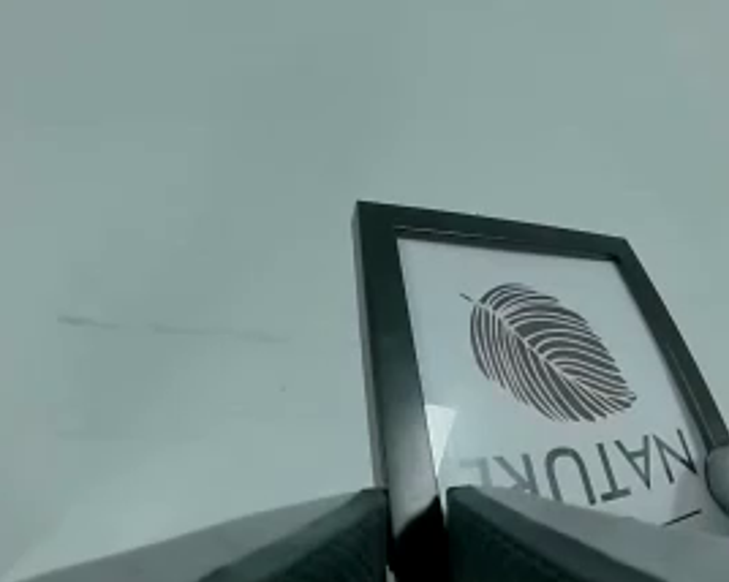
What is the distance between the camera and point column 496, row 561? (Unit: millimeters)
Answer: Its depth is about 82 mm.
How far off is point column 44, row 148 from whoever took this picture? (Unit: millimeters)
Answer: The depth is 518 mm.
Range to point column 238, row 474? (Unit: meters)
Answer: I'd say 0.542 m.
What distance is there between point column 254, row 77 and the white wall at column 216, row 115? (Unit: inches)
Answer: They're about 3.0 in apart.
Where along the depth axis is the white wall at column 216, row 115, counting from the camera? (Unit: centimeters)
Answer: It's 53.1 cm away.
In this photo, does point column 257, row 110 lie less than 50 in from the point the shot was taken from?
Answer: Yes
